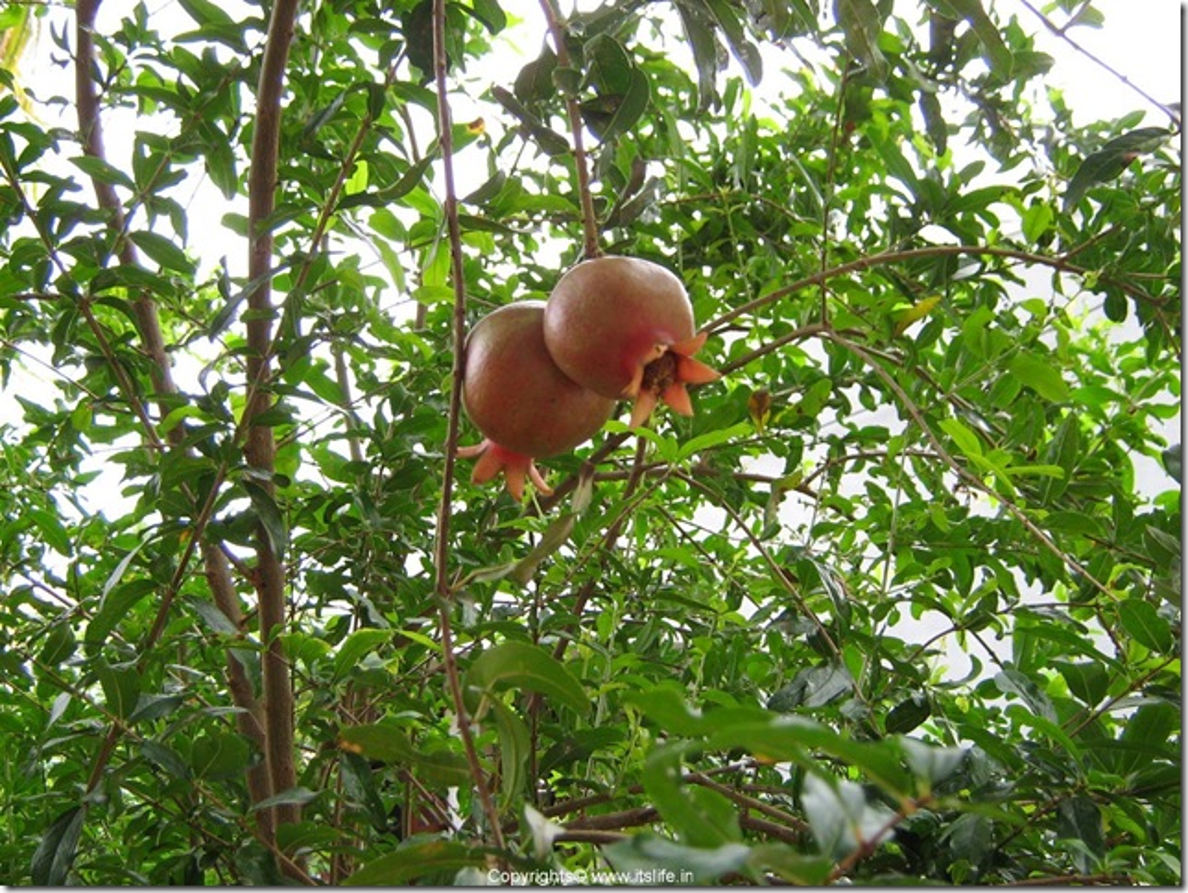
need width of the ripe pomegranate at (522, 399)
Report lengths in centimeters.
7.0 cm
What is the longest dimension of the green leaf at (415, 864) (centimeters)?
6.0 cm
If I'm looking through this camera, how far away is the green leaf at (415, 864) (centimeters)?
73.6 cm
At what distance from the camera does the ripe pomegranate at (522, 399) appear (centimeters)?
83.9 cm
